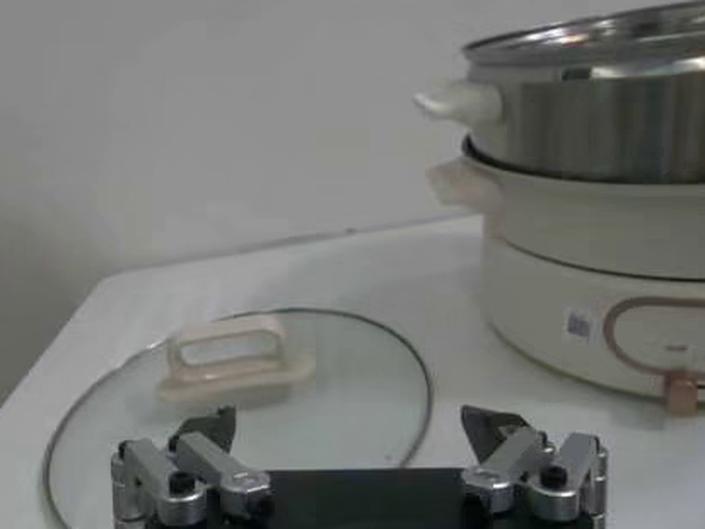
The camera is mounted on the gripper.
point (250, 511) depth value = 15.2 centimetres.
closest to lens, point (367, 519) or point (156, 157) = Point (367, 519).
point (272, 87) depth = 64.9 centimetres.
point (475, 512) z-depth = 15.1 centimetres.
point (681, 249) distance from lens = 31.3 centimetres.
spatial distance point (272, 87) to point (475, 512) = 58.1 centimetres.
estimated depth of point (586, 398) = 37.8 centimetres.
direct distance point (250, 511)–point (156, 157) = 59.2 centimetres.
